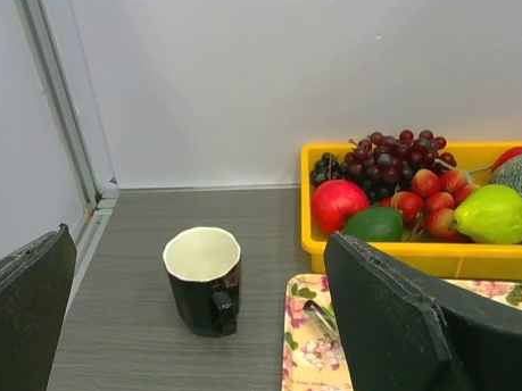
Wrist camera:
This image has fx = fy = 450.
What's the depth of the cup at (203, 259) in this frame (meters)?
about 0.519 m

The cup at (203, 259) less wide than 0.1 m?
yep

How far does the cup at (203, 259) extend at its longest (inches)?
about 4.8 in

